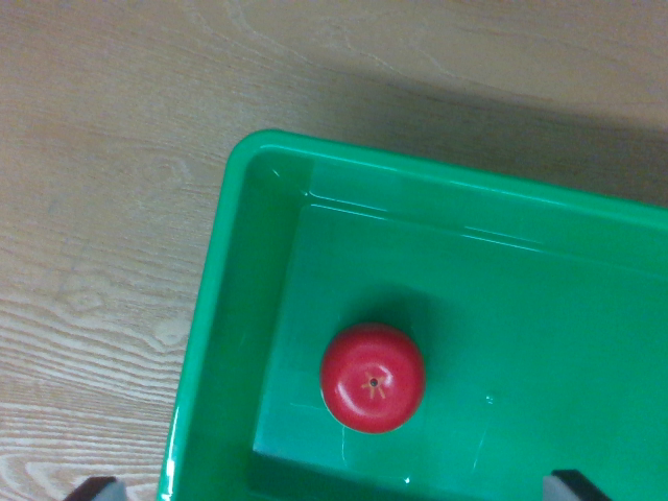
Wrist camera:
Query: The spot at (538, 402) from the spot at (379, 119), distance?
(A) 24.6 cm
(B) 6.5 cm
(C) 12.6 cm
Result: A
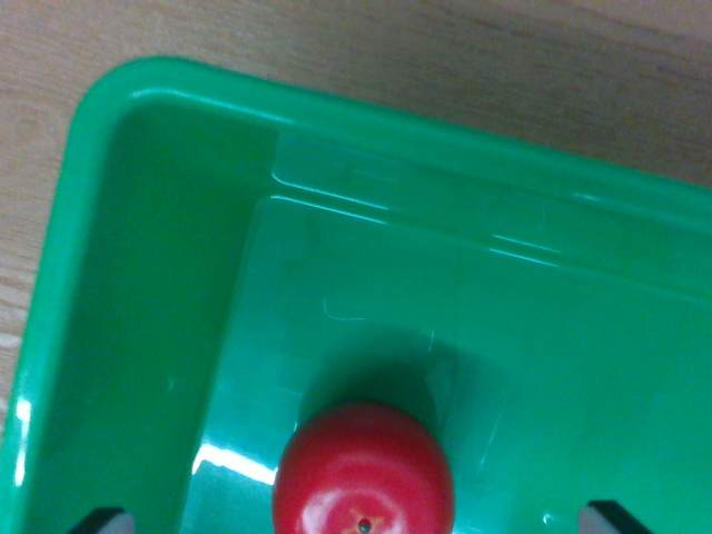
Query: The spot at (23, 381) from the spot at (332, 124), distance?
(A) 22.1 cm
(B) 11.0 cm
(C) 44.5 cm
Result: B
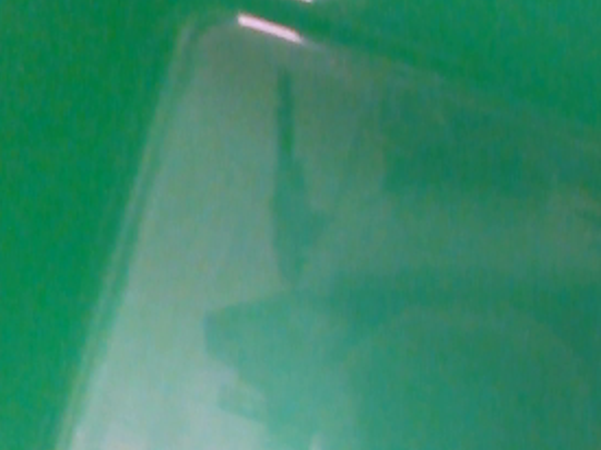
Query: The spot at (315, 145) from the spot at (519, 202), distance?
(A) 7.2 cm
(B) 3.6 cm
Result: B
